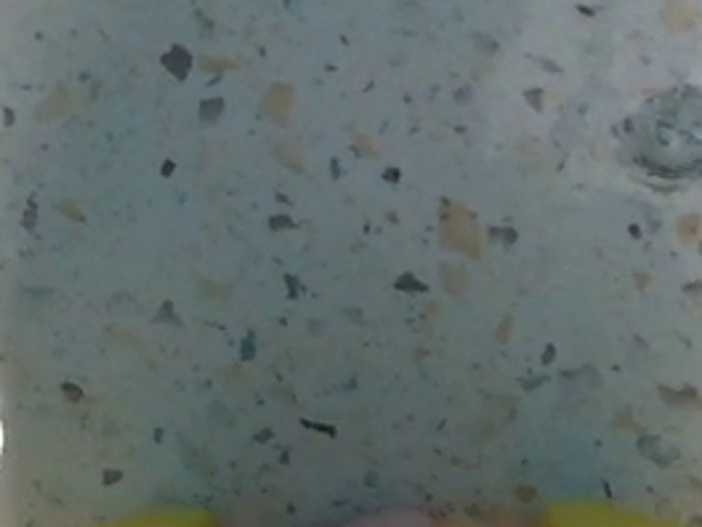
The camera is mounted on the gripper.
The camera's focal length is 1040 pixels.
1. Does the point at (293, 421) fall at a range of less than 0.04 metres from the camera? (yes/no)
no
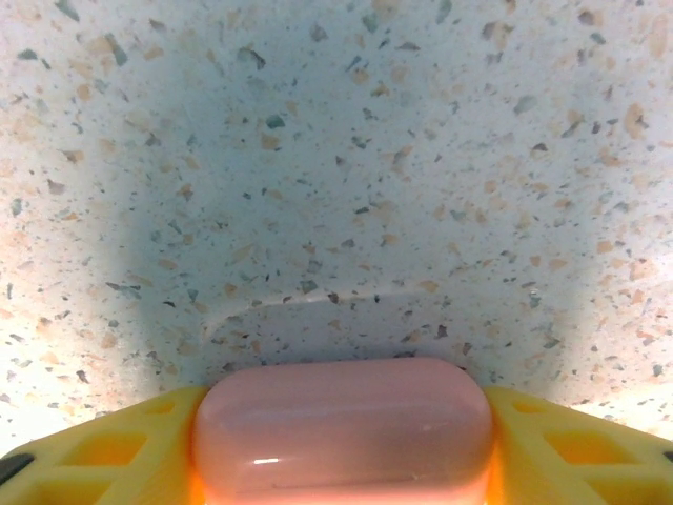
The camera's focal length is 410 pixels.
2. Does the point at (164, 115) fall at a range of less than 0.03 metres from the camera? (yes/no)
no
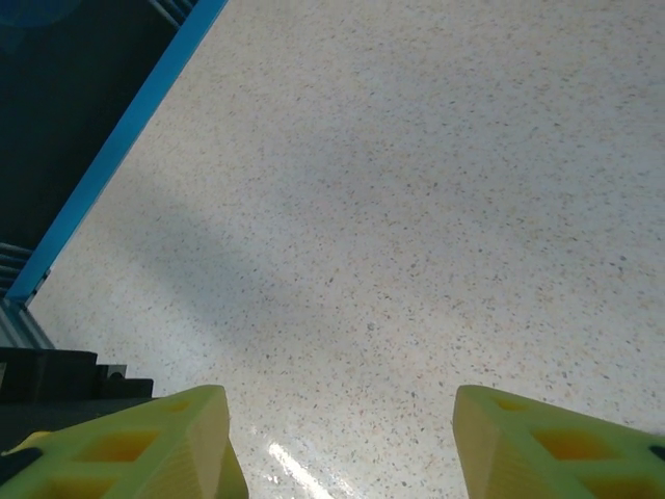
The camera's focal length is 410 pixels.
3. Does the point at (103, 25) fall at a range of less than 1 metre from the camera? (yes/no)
yes
